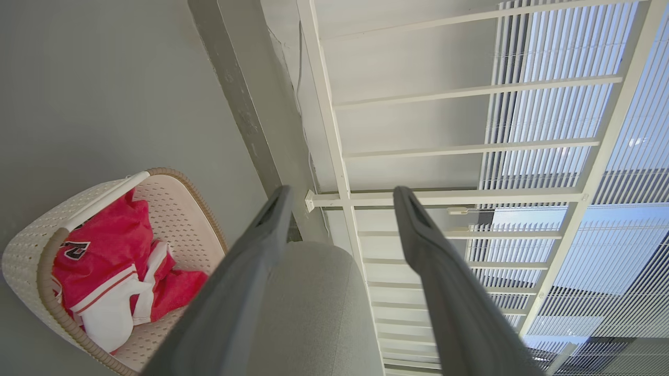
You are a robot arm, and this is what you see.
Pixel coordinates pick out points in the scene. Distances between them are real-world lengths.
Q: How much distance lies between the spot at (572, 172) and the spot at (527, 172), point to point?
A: The distance is about 15.0 cm.
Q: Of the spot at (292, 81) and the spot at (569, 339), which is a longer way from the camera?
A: The farther one is the spot at (569, 339).
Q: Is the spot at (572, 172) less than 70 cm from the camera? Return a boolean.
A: false
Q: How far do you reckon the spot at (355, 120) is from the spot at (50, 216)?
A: I get 96.4 cm.
